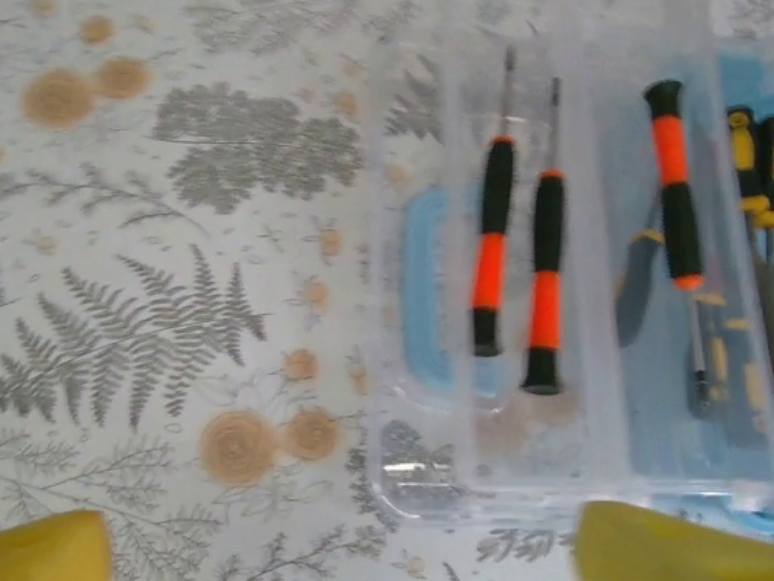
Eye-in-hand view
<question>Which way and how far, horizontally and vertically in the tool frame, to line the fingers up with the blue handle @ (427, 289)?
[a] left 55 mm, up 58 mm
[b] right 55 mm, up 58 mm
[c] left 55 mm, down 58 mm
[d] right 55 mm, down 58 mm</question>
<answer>d</answer>
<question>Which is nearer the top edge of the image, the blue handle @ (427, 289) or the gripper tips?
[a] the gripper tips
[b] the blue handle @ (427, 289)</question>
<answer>b</answer>
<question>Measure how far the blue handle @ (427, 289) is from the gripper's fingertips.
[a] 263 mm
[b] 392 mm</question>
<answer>a</answer>
